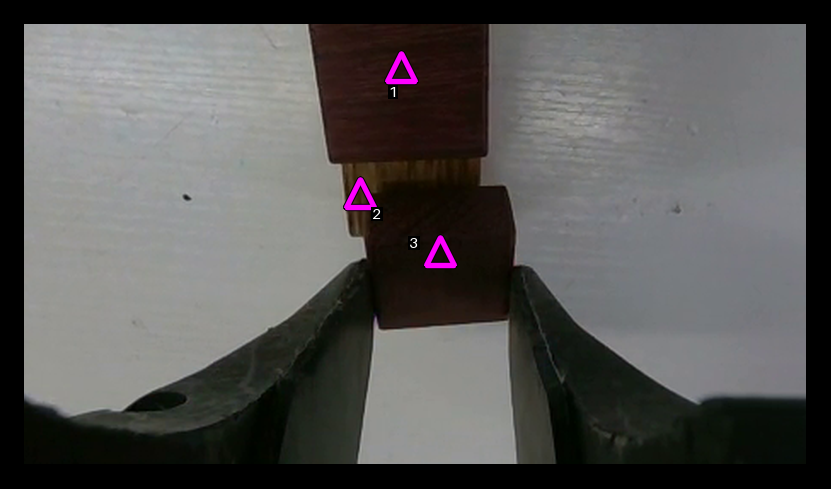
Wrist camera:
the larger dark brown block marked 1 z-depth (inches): 4
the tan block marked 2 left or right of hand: left
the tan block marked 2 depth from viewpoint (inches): 6
